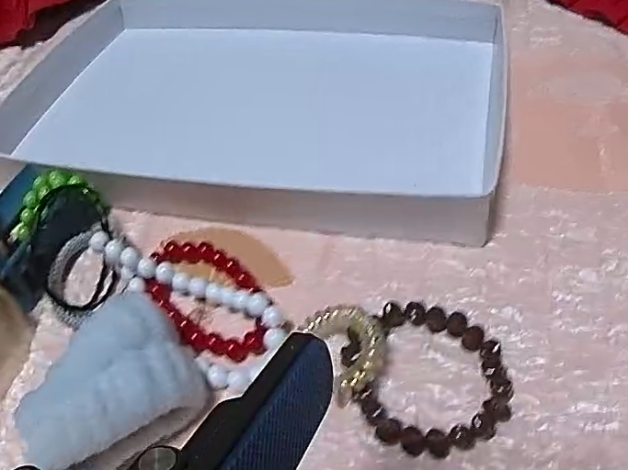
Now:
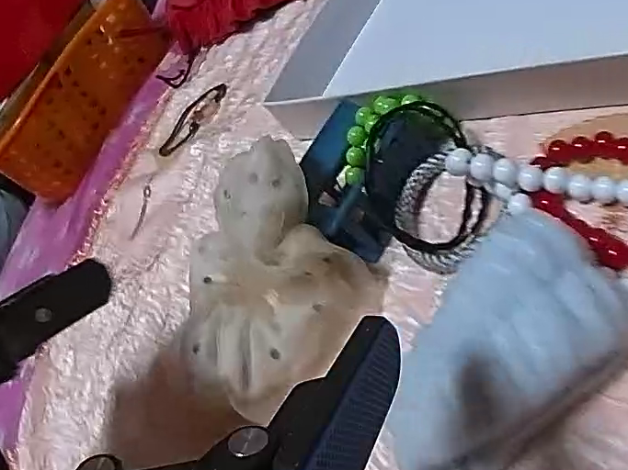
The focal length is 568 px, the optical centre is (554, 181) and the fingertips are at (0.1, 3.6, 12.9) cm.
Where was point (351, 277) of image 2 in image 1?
[11, 319]
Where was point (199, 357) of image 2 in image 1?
out of view
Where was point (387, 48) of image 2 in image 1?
[74, 122]
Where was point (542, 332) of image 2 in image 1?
[129, 384]
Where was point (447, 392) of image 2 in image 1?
[62, 415]
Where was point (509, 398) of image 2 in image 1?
[105, 426]
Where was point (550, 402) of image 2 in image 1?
[132, 434]
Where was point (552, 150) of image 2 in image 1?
[167, 248]
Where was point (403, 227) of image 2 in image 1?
[52, 287]
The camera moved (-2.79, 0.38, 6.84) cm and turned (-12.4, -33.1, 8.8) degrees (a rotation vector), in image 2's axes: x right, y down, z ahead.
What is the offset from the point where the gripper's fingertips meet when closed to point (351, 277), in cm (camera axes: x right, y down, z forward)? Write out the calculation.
Match in image 1: (11, 319)
Lens distortion: too large to triangulate
Depth by eye ≈ 21.6 cm
Right of the camera ≈ -8.2 cm
Down from the camera ≈ 3.9 cm
Offset = (right, down, depth) - fingertips = (-8.2, 3.9, 21.6) - (0.1, 3.6, 12.9) = (-8.3, 0.3, 8.7) cm
Is that point where the fingertips would close? no
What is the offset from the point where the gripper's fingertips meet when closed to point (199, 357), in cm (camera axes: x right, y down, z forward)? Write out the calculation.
Match in image 1: out of view, so can't triangulate
Depth by eye ≈ 19.3 cm
Right of the camera ≈ -14.6 cm
Down from the camera ≈ 7.3 cm
Offset = (right, down, depth) - fingertips = (-14.6, 7.3, 19.3) - (0.1, 3.6, 12.9) = (-14.7, 3.7, 6.4) cm
Is that point where the fingertips would close? no
